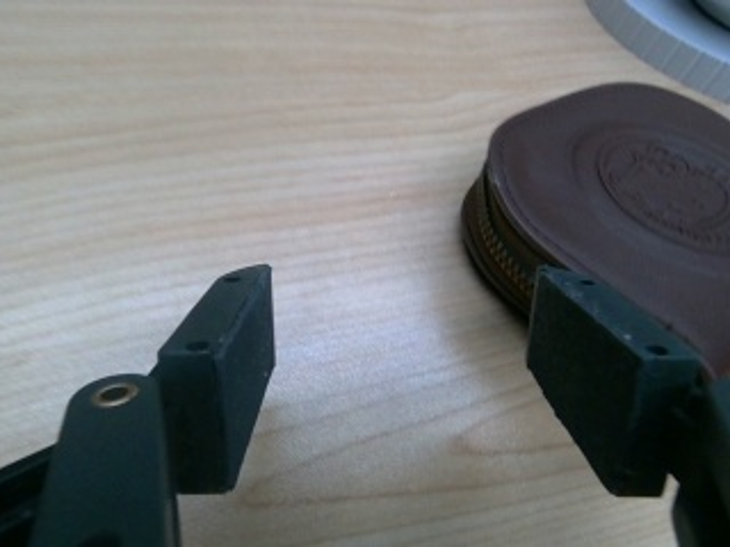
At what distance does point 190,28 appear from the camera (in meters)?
0.199

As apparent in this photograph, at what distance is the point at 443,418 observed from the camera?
12.4 cm

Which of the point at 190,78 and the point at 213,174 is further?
the point at 190,78

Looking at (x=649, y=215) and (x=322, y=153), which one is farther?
(x=322, y=153)

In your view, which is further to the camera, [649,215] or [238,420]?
[649,215]

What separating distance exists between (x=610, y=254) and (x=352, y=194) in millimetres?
78

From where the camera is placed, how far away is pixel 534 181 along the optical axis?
0.131 metres

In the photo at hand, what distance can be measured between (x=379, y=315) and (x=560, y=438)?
0.183ft

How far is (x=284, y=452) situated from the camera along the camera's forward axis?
11.3 centimetres

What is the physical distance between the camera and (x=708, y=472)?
63 millimetres

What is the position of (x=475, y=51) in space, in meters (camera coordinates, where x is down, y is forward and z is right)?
(-0.099, 0.220, 0.049)

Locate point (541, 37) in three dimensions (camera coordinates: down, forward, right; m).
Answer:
(-0.112, 0.235, 0.084)

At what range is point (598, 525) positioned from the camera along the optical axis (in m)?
0.115

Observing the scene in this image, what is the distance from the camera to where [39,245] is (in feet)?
0.436

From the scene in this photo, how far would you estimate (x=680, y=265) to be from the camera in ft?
0.402

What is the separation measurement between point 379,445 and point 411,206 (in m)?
0.078

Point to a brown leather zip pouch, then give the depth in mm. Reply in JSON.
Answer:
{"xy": [660, 206], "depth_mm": 134}

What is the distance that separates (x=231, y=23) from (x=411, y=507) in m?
0.195
